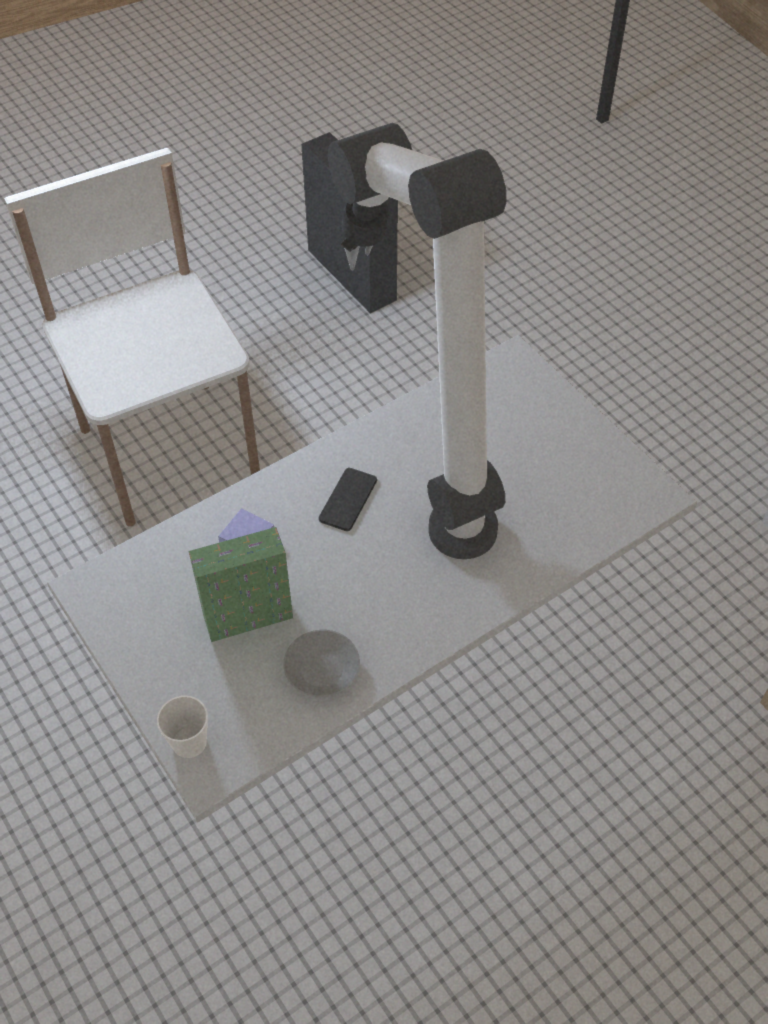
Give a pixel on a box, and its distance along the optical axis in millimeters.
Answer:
(242, 583), 2158 millimeters

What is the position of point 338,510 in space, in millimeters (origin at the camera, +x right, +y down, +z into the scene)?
(-93, -3, 2451)

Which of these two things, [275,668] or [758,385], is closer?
[275,668]

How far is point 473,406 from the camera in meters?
2.119

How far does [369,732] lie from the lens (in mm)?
2972

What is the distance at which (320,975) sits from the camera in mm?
2626

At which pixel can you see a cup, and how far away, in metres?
(184, 725), 2.160 metres

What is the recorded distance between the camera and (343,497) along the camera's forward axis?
247.1cm

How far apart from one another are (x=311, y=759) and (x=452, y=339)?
51.65 inches

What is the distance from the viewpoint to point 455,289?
1.936m

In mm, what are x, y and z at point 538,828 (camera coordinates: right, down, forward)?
(363, 744, 2825)

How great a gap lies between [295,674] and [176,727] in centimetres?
23.6

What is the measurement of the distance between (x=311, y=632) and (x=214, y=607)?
194 millimetres

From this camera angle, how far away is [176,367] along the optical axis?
10.089ft

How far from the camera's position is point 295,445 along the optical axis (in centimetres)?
351.8

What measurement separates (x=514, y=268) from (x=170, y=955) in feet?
7.847

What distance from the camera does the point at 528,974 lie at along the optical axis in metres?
2.628

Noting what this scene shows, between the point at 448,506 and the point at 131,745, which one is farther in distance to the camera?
the point at 131,745
